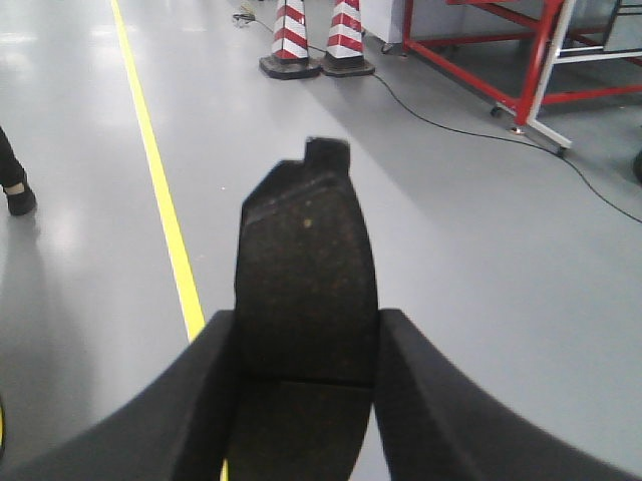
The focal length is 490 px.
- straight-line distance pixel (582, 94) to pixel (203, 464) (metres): 3.19
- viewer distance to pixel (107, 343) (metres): 1.41
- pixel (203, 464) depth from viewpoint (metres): 0.08
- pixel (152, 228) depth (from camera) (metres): 1.84
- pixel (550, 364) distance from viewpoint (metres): 1.41
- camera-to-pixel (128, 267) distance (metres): 1.67
